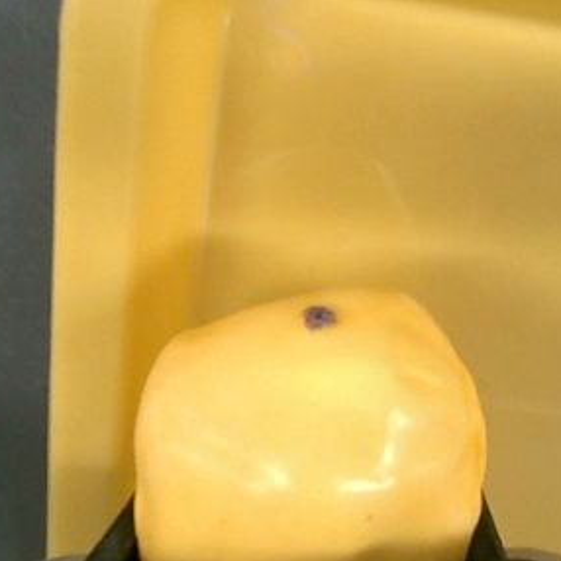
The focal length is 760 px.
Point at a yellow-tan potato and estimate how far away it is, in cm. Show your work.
Location: (308, 456)
Edge pixels: (134, 505), (481, 505)
Apparent size = 481 - 134 = 347 px
Actual size ≈ 5.7 cm
Distance from the camera = focal length · actual size / apparent size = 760 · 5.7 / 347 = 12.5 cm
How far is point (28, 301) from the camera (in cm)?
17.7
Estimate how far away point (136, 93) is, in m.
0.134
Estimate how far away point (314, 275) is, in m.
0.170
